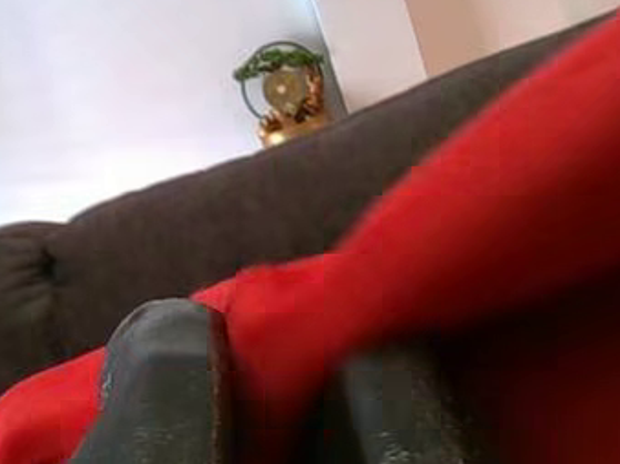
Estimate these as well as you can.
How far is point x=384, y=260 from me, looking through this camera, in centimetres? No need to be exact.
7 cm

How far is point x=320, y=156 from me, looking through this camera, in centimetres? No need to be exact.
62 cm

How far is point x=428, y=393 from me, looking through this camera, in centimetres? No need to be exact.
6 cm

